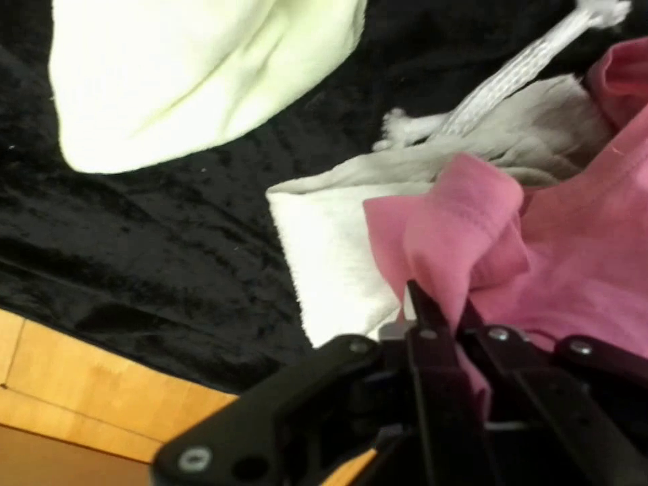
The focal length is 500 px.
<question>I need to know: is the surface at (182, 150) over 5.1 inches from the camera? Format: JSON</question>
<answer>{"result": true}</answer>
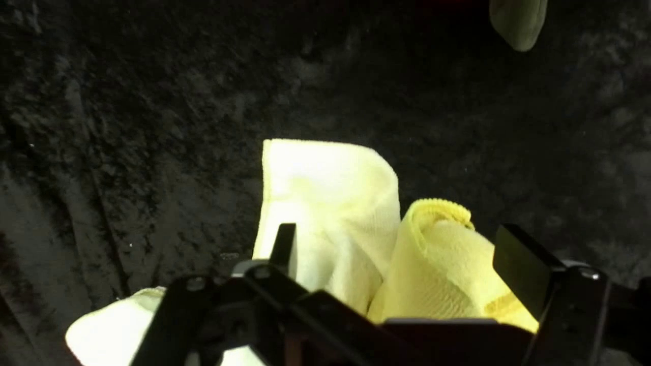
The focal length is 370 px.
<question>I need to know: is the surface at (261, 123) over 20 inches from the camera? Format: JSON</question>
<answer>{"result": false}</answer>
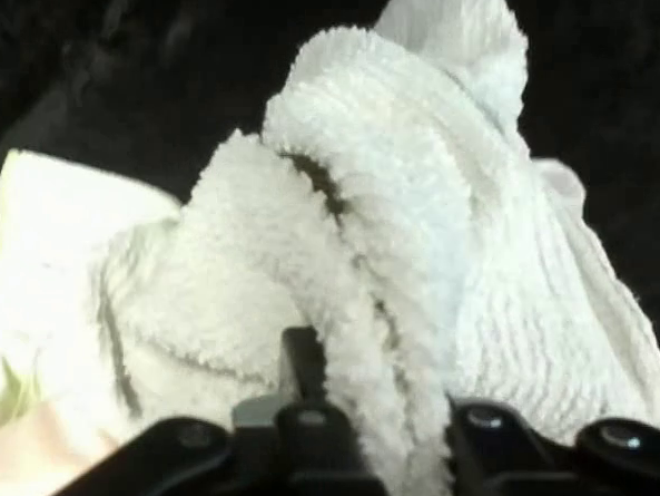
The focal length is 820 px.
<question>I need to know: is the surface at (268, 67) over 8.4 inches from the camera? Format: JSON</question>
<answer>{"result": true}</answer>
